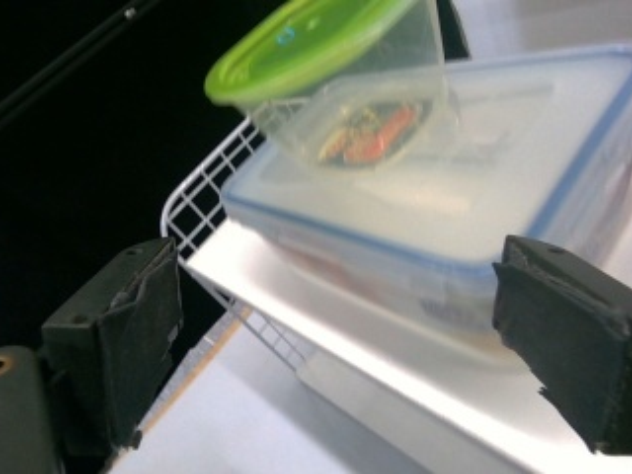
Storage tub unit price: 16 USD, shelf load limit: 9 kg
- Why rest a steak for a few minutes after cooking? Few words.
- So it keeps its juices
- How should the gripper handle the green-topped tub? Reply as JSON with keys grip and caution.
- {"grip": "hold the sides of the tub gently", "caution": "don't lift by the lid, it could pop off"}
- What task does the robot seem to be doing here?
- It seems to be placing or picking up a food container on a white shelf.
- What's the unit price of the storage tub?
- The storage tub costs 16 USD per unit.
- Guess how far the box at <476, 188> is from the lens. Tell me briefly.
- 0.158 m.
- Judging from the image, how far is the point at <441, 372> from the point at <255, 210>? Tell me briefly.
- approx 0.124 m
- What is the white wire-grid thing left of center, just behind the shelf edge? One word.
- Rack
- Estimate the real-world distance between the box at <476, 188> and the point at <482, 230>. Tell me briefly.
- Best guess: 0.021 m.
